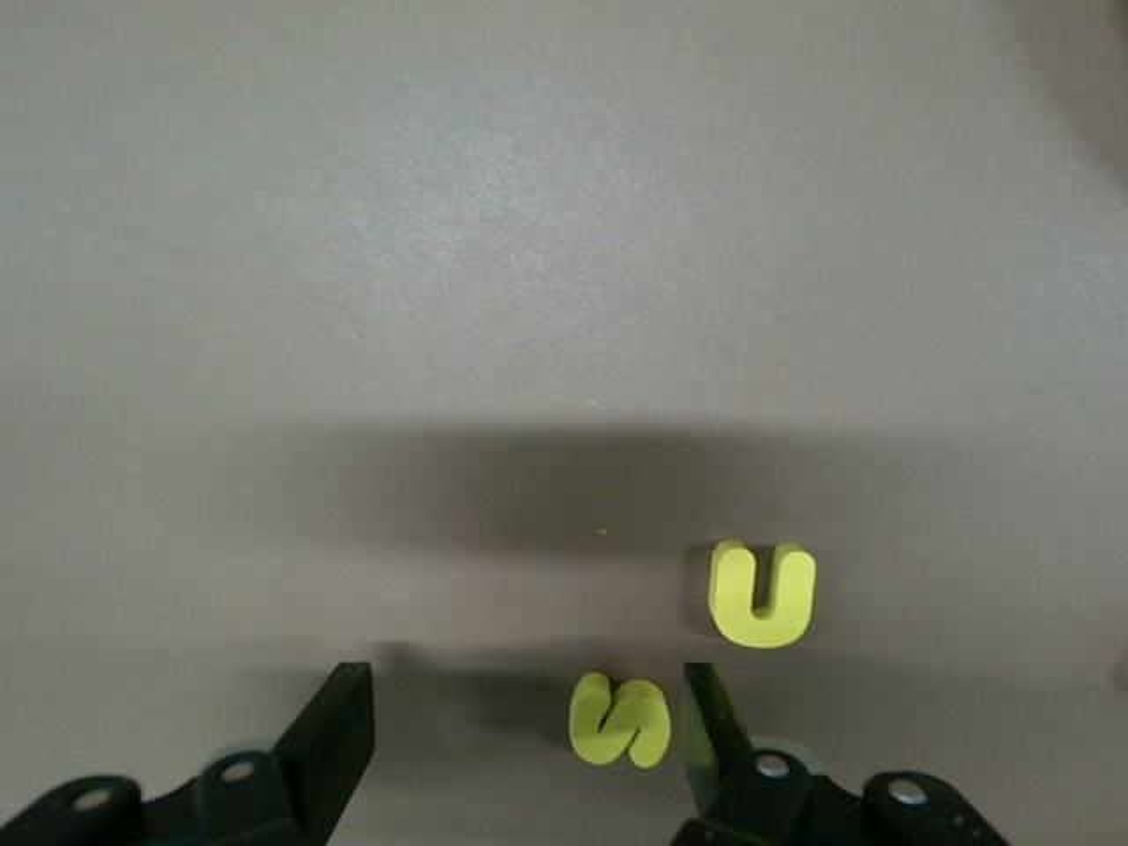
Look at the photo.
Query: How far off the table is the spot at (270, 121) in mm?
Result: about 0 millimetres
